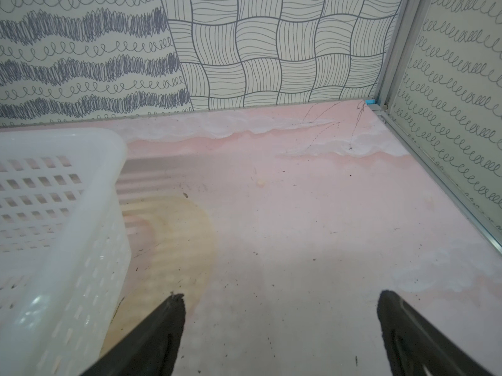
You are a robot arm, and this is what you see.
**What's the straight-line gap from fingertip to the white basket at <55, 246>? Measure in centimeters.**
The fingertips are 10.3 centimeters from the white basket at <55, 246>.

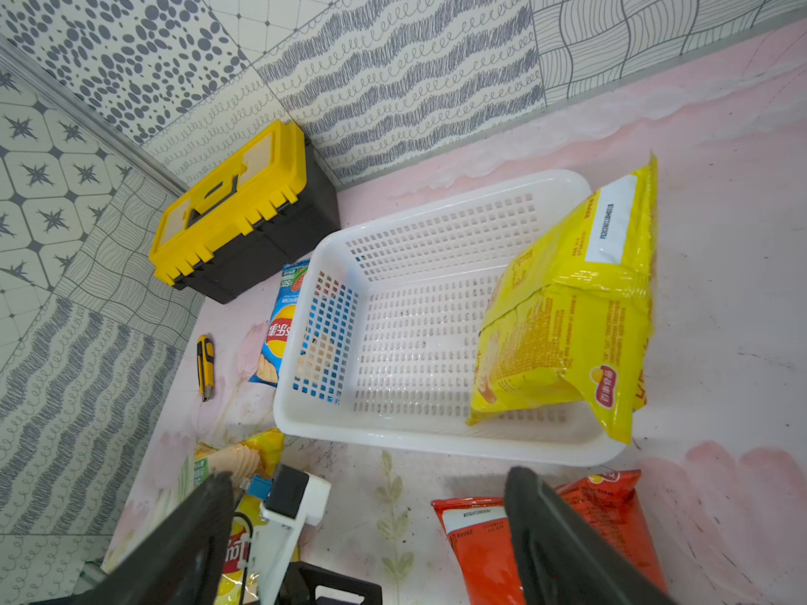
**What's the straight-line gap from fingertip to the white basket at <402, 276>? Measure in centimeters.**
The fingertips are 43.8 centimeters from the white basket at <402, 276>.

